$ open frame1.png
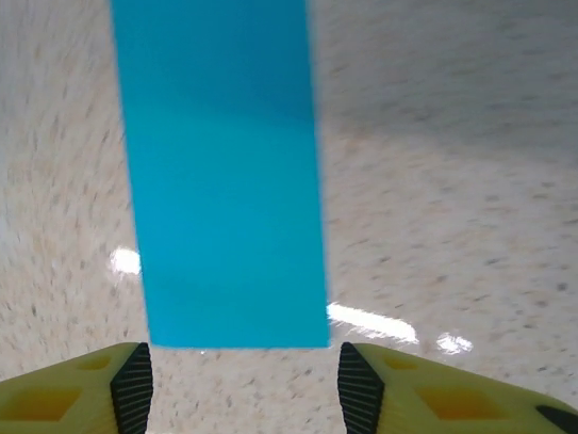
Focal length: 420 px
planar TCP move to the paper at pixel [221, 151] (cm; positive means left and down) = [1.0, -0.7]
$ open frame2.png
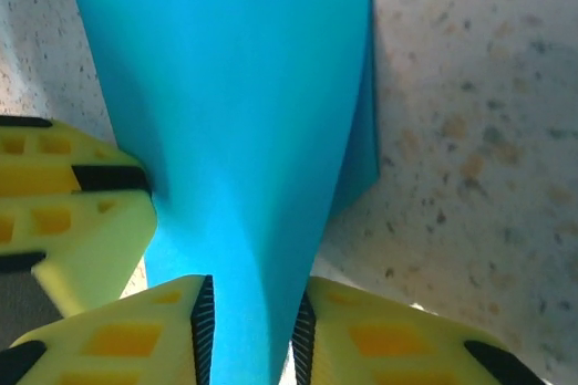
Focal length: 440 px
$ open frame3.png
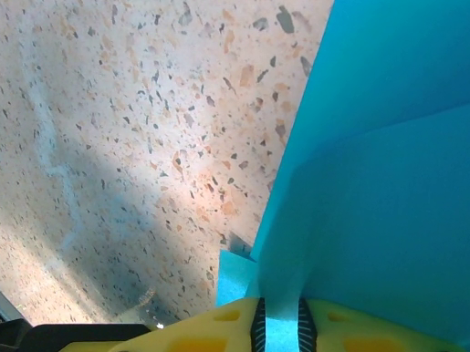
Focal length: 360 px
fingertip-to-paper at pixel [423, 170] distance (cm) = 5.4
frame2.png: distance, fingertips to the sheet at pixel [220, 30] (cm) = 5.8
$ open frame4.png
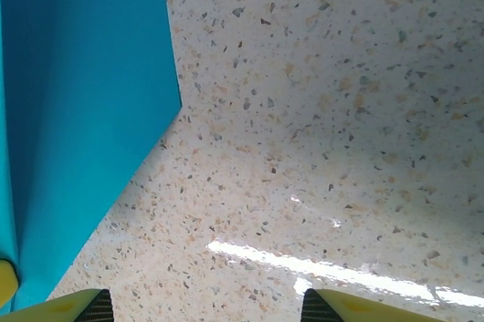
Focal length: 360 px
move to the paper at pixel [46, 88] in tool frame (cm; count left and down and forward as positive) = [5.8, -4.3, 6.0]
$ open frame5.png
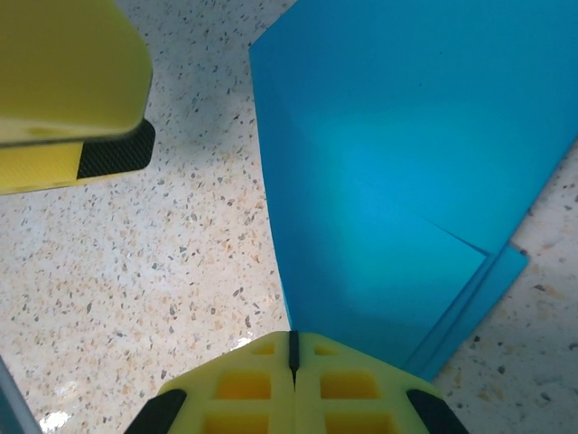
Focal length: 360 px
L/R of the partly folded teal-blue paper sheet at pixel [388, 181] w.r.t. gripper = right
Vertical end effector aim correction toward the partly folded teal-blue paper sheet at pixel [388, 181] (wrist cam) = up
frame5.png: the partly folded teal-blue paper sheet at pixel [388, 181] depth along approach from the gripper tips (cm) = 3.3
